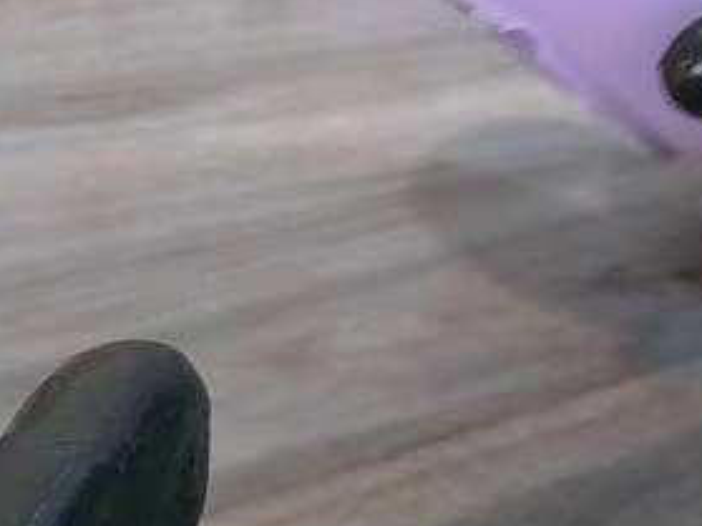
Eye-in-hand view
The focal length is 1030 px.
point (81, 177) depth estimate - 303 mm.
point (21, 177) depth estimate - 300 mm.
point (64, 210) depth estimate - 283 mm.
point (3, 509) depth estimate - 70 mm.
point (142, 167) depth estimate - 312 mm.
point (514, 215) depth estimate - 300 mm.
